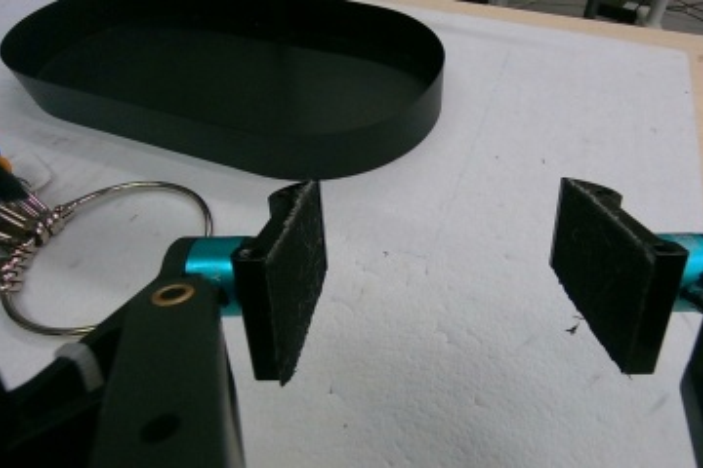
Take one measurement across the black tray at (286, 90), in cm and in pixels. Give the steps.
Physical size: about 24.4 cm
Edge pixels: (28, 89), (440, 89)
Apparent size = 440 - 28 = 412 px
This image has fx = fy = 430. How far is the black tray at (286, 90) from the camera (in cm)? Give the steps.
Depth = focal length * physical size / apparent size = 430 * 24.4 / 412 = 25.5 cm
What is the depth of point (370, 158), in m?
0.224
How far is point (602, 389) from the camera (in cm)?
15.3
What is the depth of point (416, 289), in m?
0.182
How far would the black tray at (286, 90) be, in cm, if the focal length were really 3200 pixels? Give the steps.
Depth = focal length * physical size / apparent size = 3200 * 24.4 / 412 = 189.5 cm
